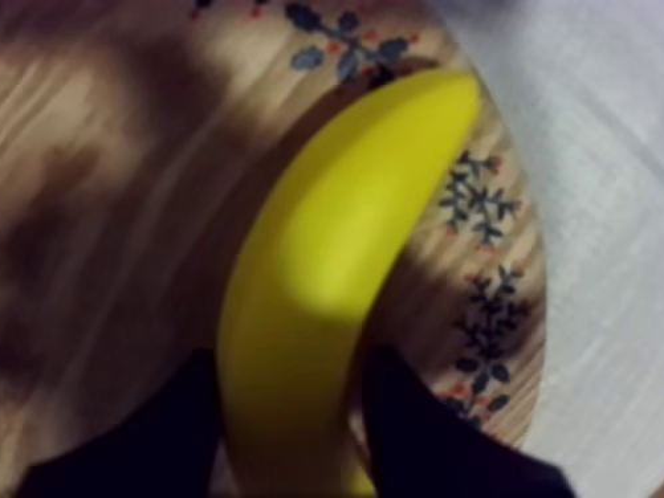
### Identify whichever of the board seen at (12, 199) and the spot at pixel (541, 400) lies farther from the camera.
Looks like the spot at pixel (541, 400).

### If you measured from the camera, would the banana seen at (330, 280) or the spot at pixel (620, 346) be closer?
The banana seen at (330, 280) is nearer.

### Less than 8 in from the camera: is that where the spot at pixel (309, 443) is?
yes

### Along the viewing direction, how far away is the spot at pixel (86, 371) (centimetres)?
About 12.8 cm from the camera.

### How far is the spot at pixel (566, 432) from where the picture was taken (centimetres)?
I'd say 17.4 cm.

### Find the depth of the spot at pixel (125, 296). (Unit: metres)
Maybe 0.125 m.

